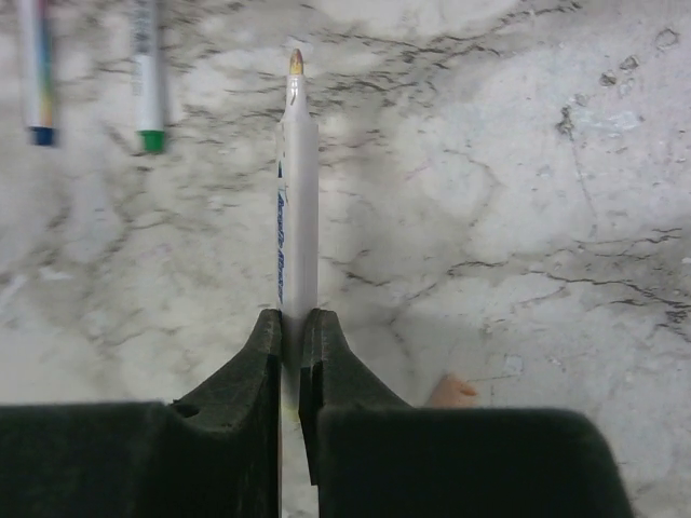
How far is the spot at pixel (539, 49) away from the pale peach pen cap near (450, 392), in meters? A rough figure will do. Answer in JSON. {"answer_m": 0.12}
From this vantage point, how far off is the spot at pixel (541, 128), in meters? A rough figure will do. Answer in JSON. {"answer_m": 0.16}
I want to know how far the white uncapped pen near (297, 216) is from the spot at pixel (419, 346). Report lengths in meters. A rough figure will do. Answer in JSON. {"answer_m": 0.07}
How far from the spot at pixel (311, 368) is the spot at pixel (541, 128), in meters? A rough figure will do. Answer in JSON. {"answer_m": 0.12}
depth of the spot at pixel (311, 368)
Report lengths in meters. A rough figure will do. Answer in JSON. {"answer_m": 0.10}
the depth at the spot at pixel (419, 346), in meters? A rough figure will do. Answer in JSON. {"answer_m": 0.18}
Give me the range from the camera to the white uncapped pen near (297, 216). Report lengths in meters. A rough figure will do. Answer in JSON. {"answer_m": 0.14}
